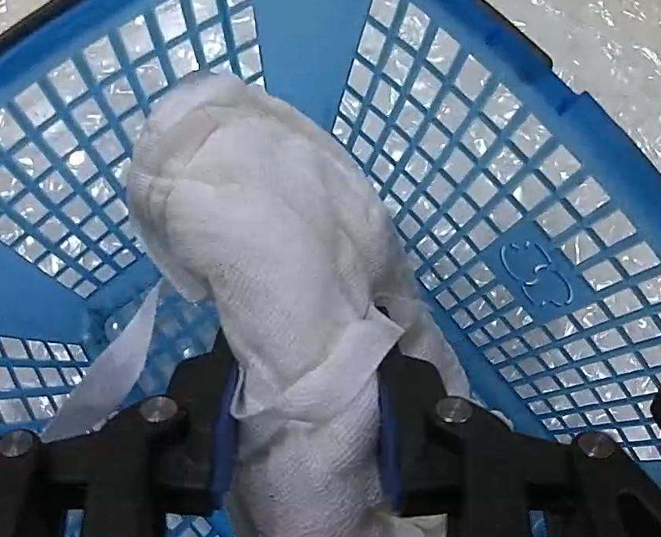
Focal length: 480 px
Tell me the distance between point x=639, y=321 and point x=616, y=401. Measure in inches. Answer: 1.3 inches
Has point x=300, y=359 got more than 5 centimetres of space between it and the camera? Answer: yes
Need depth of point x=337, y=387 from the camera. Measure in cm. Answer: 9.0 centimetres
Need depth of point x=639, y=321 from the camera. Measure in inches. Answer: 4.9 inches
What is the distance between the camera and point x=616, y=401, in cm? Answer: 14.1 centimetres
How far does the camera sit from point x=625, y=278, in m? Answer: 0.116 metres
